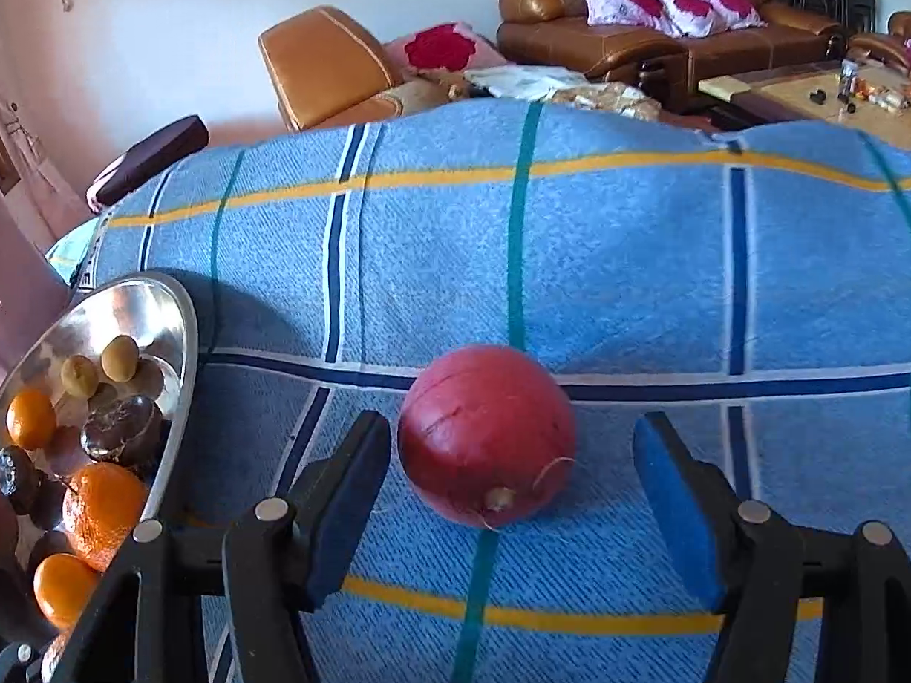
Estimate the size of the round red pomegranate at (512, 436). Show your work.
Physical span ≈ 4.5 cm
Opposite edges: (398, 436), (575, 436)
Apparent span = 575 - 398 = 177 px
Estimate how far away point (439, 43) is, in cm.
153.9
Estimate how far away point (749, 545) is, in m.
0.064
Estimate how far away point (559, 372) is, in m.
0.156
